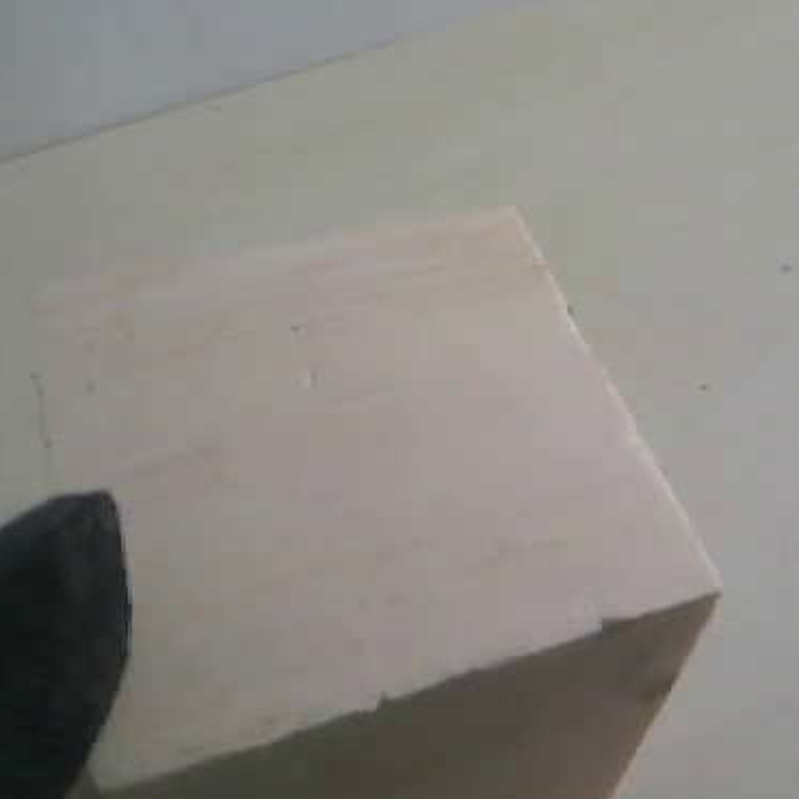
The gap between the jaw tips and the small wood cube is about 21 millimetres.
